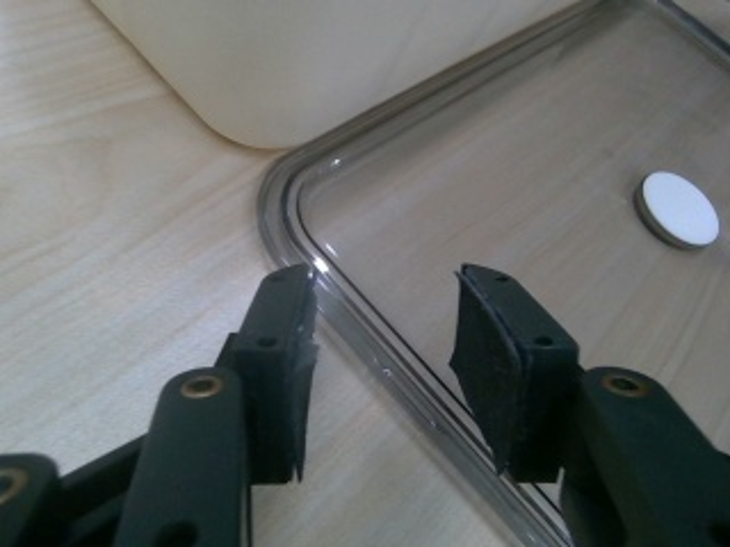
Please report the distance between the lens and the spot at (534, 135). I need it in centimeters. 21.2 centimeters.
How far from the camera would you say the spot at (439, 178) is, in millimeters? 182 millimeters.
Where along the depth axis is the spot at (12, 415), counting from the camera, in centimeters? 10.7 centimeters.
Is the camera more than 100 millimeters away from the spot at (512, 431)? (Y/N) N.
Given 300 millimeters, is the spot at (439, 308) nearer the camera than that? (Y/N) Y.
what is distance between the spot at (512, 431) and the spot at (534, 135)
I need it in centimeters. 16.4 centimeters.
